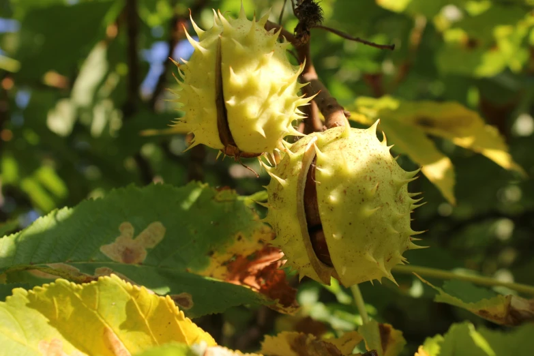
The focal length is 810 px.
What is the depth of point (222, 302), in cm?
30.6
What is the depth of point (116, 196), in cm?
32.6
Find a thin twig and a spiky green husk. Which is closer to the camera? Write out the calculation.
Thin twig: at (314, 84), depth ≈ 31.4 cm
Spiky green husk: at (346, 206), depth ≈ 27.5 cm
Comparison: 27.5 < 31.4
Answer: spiky green husk
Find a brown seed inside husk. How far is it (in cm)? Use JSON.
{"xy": [315, 218], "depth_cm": 28.4}
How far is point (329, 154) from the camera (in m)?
0.282
